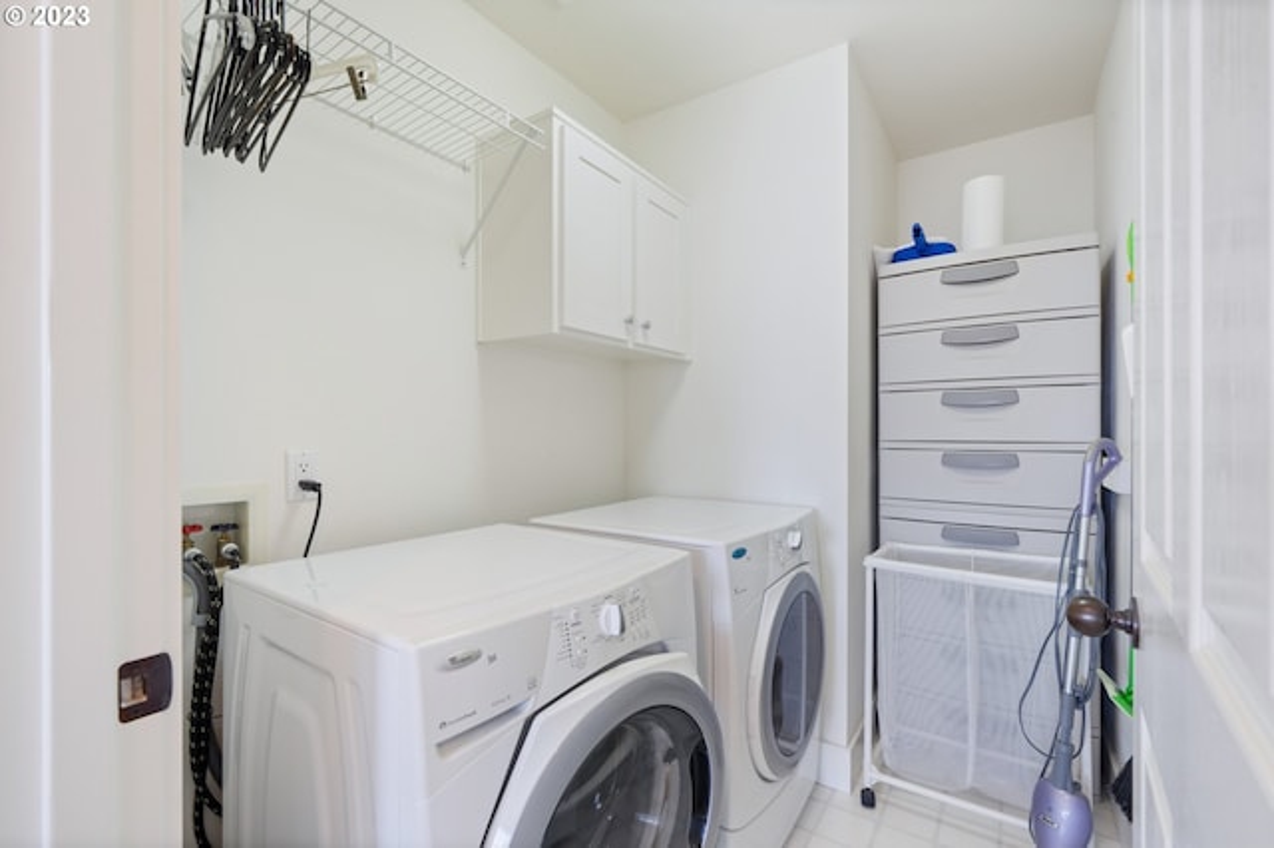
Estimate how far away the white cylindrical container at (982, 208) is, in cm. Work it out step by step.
Endpoints: (982, 175), (980, 250)
Actual span ≈ 29.1 cm
Span in the image = sqrt((982 - 980)^2 + (250 - 175)^2) = 75 px
Focal length ≈ 570 px
Distance from the camera = focal length * actual span / span in the image = 570 * 29.1 / 75 = 221.2 cm
